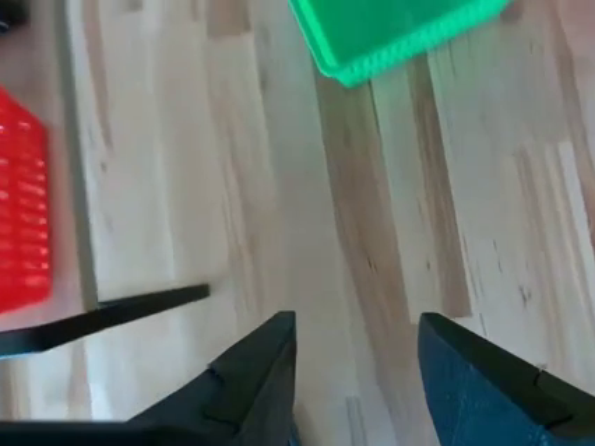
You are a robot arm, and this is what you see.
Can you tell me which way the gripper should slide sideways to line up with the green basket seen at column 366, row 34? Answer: Right
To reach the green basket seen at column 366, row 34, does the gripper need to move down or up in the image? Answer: Up
